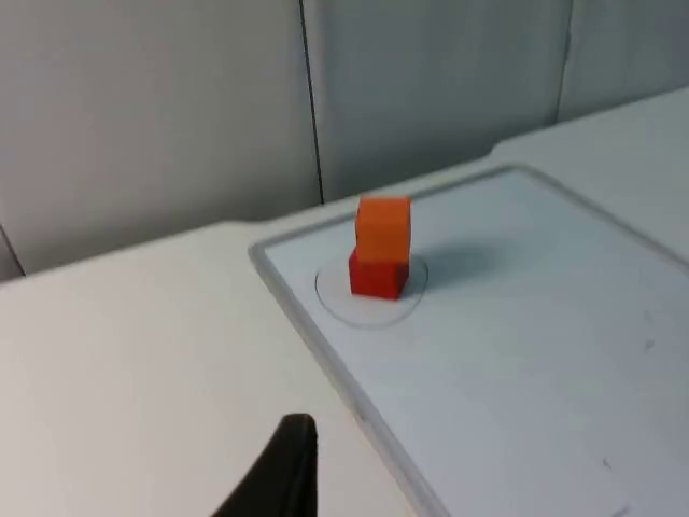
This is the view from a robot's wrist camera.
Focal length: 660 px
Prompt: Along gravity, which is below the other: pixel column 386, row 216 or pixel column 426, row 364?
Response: pixel column 426, row 364

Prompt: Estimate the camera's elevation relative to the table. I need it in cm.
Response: 42.9

